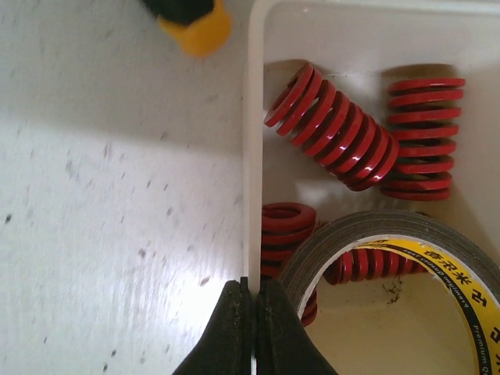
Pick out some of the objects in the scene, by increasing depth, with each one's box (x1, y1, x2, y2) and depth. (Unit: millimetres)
yellow and black object: [142, 0, 231, 57], 109 mm
roll of tape: [280, 210, 500, 374], 110 mm
red coil spring: [264, 63, 399, 191], 119 mm
red coil spring: [261, 202, 317, 327], 127 mm
red coil spring: [323, 248, 427, 285], 131 mm
red coil spring: [380, 78, 466, 201], 134 mm

